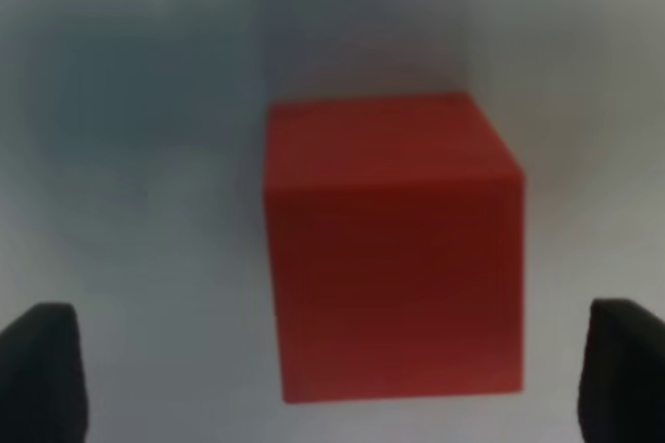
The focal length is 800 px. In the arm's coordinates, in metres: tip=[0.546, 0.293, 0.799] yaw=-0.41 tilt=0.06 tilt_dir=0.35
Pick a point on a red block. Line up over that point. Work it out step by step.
Red block: pixel (390, 245)
Going straight down, the gripper lands at: (344, 312)
Gap right in the image ≈ 0.007 m
Gap up in the image ≈ 0.012 m
Image right, in the arm's axes = (cos(yaw), sin(yaw)) = (cos(-0.41), sin(-0.41)) = (0.917, -0.399)
Image up, in the arm's axes = (-sin(yaw), cos(yaw)) = (0.399, 0.917)
Move = gap right · image right + gap up · image up = 0.007 · (0.917, -0.399) + 0.012 · (0.399, 0.917) = (0.011, 0.008) m
Goal = tip + move = (0.546, 0.293) + (0.011, 0.008) = (0.557, 0.301) m
Length of the move = √(0.011² + 0.008²) = 0.014 m
Lined up before the move (within 0.02 m)? 0.014 < 0.02, so yes
